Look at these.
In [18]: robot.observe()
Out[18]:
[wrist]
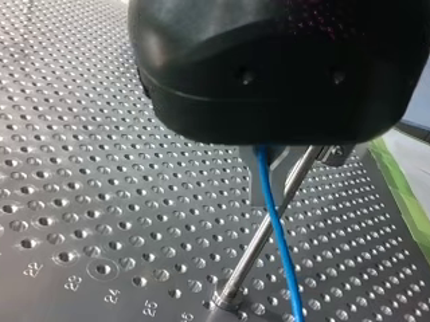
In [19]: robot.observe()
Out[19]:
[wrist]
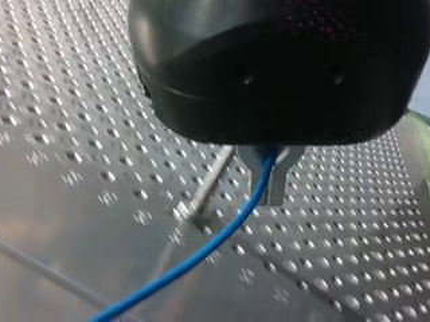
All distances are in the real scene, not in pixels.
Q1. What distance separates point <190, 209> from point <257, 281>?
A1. 51 mm

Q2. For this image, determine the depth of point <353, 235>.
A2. 280 mm

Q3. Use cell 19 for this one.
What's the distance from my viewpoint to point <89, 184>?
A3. 208 mm

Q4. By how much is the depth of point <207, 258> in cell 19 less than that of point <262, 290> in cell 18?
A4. 52 mm

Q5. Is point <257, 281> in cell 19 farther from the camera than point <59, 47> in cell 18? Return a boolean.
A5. false

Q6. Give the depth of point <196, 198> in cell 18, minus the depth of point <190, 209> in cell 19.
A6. 97 mm

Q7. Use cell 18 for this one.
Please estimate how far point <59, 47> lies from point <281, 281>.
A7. 356 mm

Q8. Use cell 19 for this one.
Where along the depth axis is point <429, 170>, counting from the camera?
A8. 487 mm

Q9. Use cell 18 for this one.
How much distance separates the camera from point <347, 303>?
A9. 273 mm

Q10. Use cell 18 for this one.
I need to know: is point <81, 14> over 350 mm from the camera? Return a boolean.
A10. true

